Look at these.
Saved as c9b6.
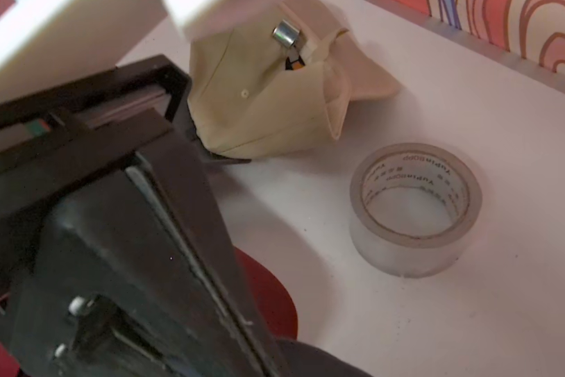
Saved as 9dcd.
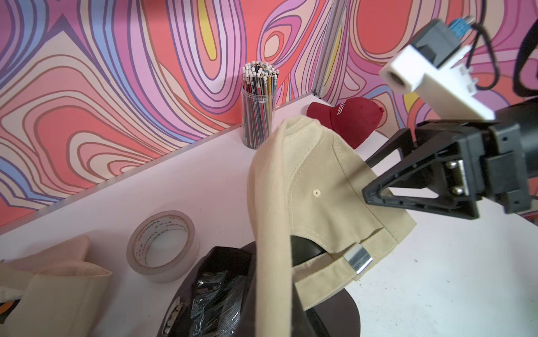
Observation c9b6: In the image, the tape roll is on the right.
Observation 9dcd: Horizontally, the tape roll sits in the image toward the left.
